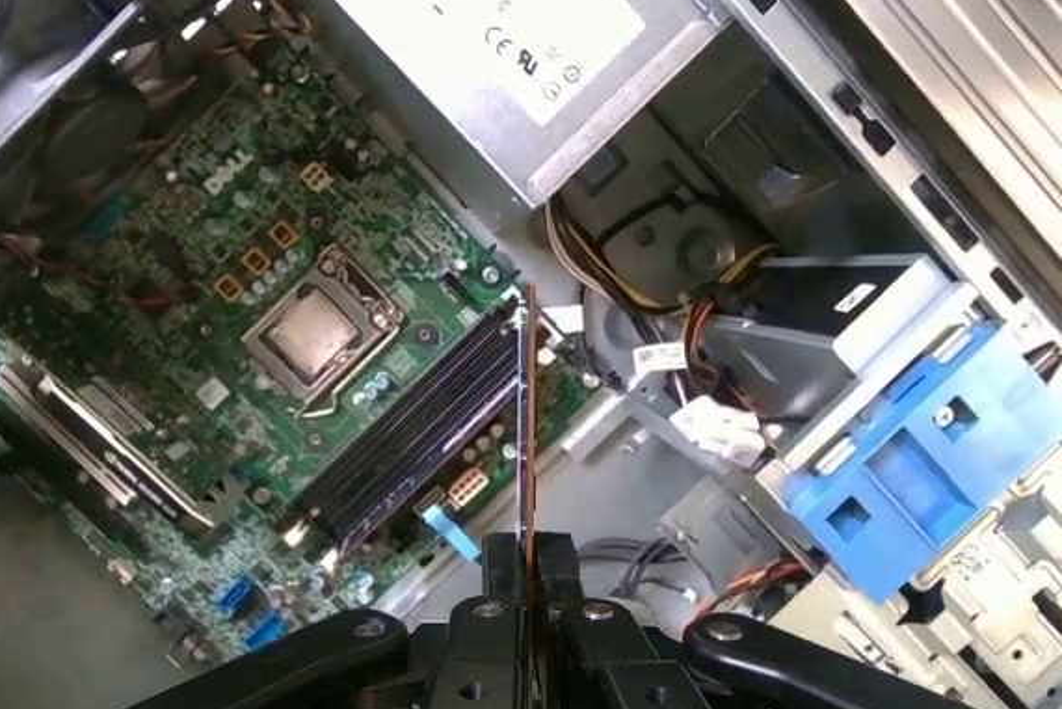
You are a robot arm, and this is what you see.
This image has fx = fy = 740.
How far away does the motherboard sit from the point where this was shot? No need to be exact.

0.36 meters.

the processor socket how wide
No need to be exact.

0.07 meters.

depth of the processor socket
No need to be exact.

0.35 meters.

